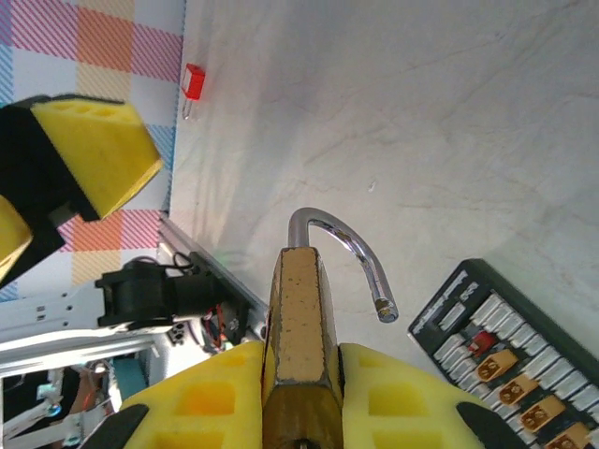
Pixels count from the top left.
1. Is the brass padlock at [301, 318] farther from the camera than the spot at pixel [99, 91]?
Nope
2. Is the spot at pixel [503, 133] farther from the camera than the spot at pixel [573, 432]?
Yep
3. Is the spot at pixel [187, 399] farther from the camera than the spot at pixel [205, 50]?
Nope
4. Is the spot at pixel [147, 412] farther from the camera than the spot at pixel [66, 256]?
Nope
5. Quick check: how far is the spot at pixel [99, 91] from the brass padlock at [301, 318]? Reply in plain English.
~28.9 in
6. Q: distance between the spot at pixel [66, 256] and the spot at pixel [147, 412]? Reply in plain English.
Roughly 30.2 in.
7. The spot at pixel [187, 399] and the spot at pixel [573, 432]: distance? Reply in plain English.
roughly 7.4 in
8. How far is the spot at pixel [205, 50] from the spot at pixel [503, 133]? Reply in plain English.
approx 19.7 in
